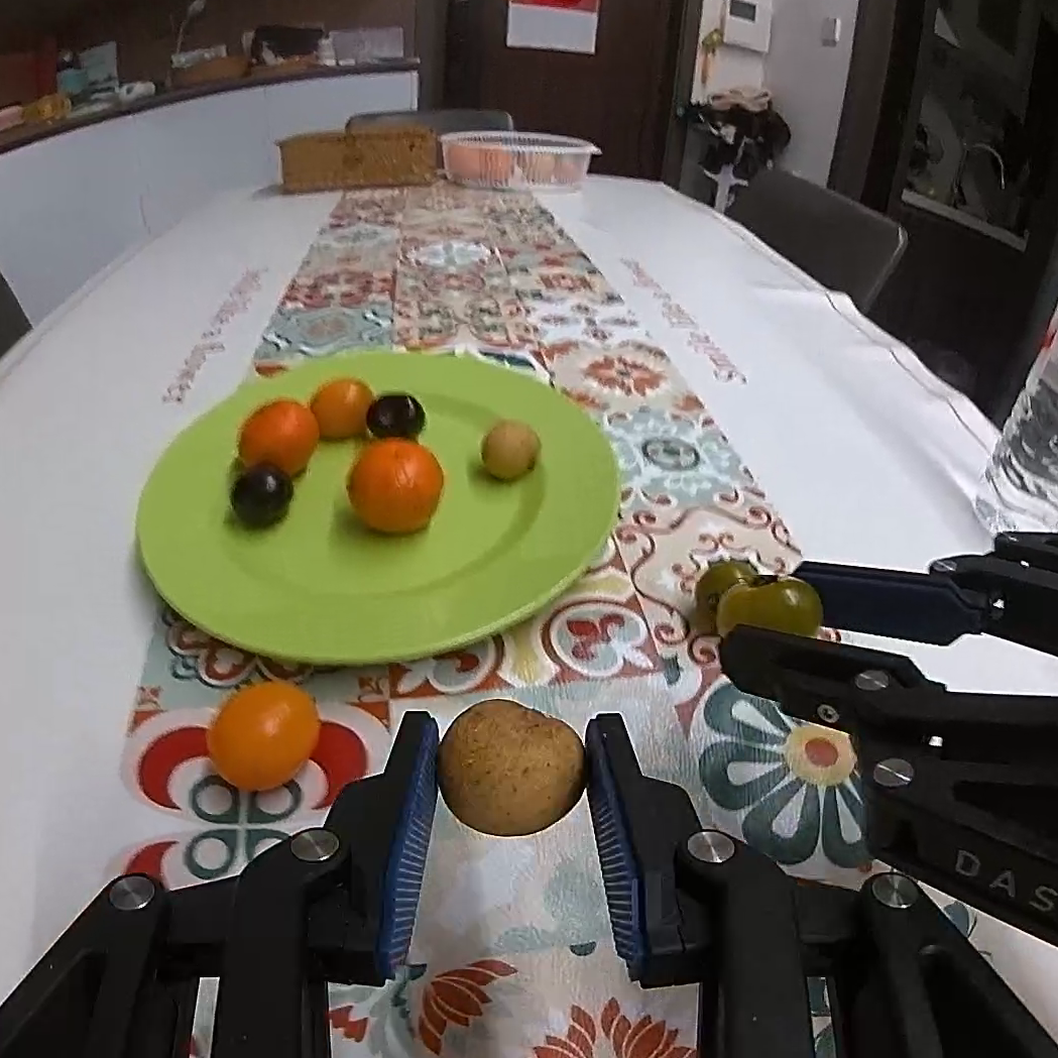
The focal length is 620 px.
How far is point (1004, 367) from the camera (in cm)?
110.1
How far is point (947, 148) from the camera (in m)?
1.718
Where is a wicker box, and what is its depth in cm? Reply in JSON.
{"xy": [357, 159], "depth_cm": 80.8}
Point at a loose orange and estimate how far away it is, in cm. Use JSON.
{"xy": [265, 734], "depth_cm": 17.1}
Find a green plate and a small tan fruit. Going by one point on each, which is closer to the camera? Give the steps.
Green plate: at (317, 594), depth ≈ 23.2 cm
Small tan fruit: at (510, 448), depth ≈ 27.9 cm
Depths: 23.2 < 27.9
Closer to the camera: green plate
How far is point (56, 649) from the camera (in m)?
0.212
